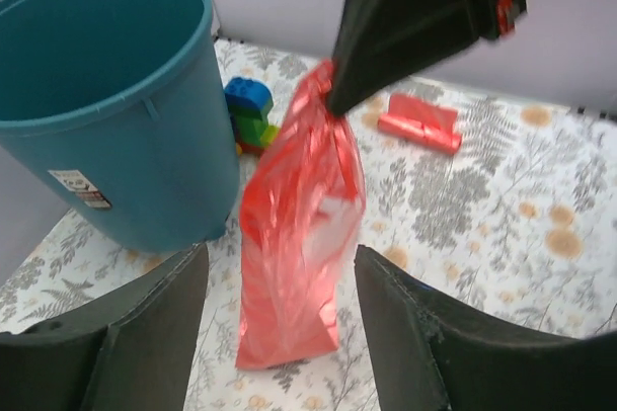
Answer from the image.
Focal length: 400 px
Input: If someone dragged the bin located at [95, 85] to the red trash bag located at [303, 204], would that drag bring the object closer to the camera or farther from it?
A: closer
B: farther
Output: A
Input: From the gripper, is the red trash bag located at [303, 204] toward the right or left edge of the image?
A: left
B: right
Output: B
Input: Which direction in the image, down or up, should the red trash bag located at [303, 204] be moved toward the bin located at [95, 85]?
A: up
B: down
Output: A
Input: To bring the red trash bag located at [303, 204] to the bin located at [95, 85], is the motion to the right or to the left in the image?
A: right
B: left
Output: B
